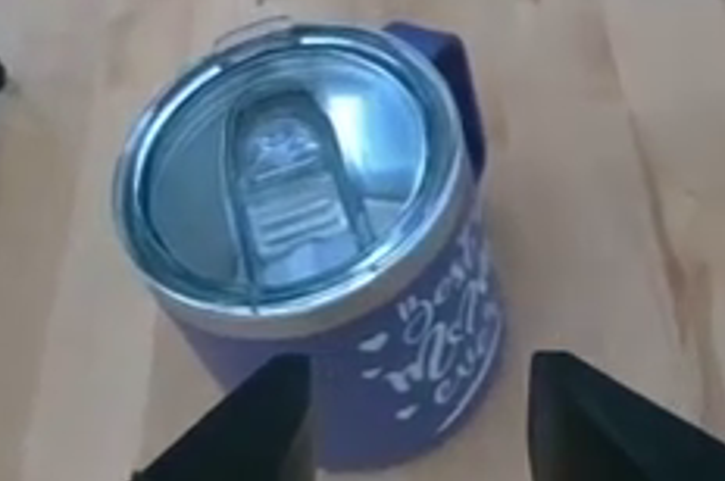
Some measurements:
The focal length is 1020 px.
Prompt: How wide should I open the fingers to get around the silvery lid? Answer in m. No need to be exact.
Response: around 0.10 metres

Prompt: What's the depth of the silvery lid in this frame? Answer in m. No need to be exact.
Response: around 0.28 metres

